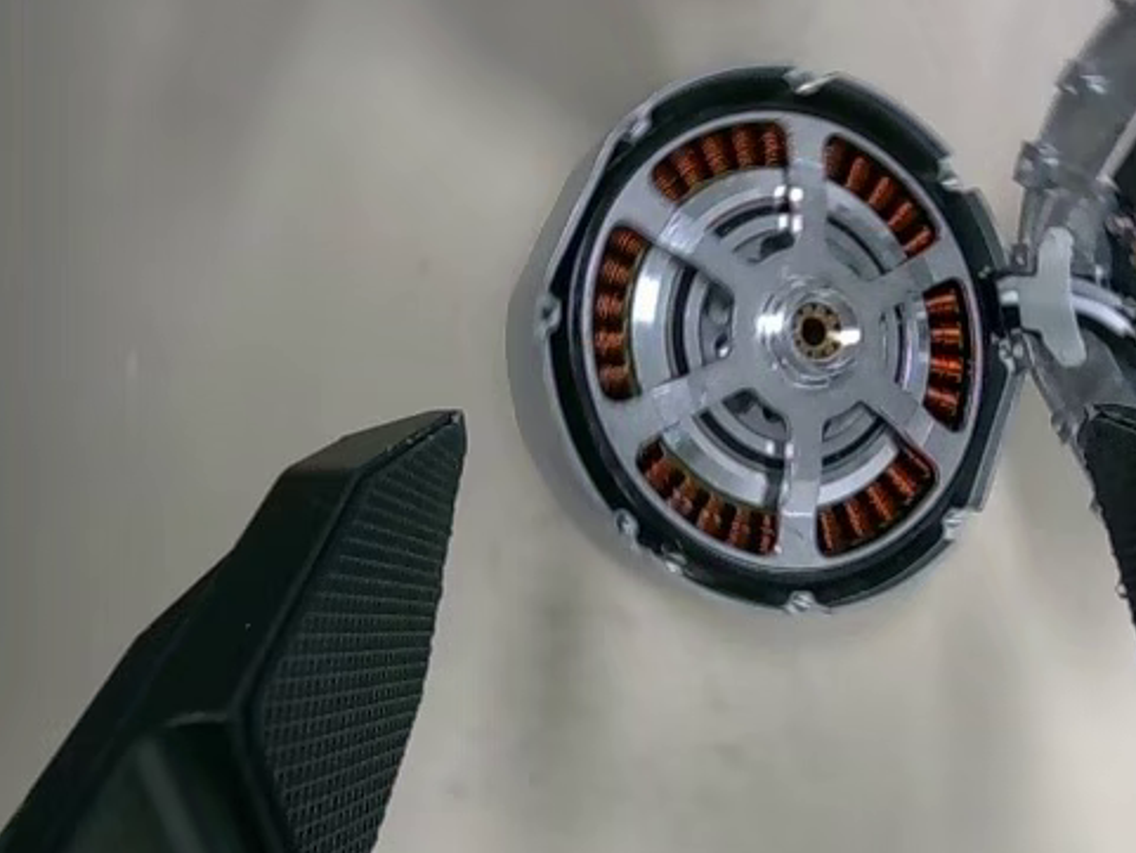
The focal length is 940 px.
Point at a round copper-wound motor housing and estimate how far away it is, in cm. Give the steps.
Pixel: (778, 374)
Endpoints: (584, 175), (978, 504)
Size in pixels = sqrt((978 - 584)**2 + (504 - 175)**2) = 513 px
True size ~ 9.6 cm
Depth = focal length * true size / size in pixels = 940 * 9.6 / 513 = 17.6 cm
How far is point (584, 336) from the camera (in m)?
0.152
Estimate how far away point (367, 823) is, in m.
0.073
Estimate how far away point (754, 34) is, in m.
0.193
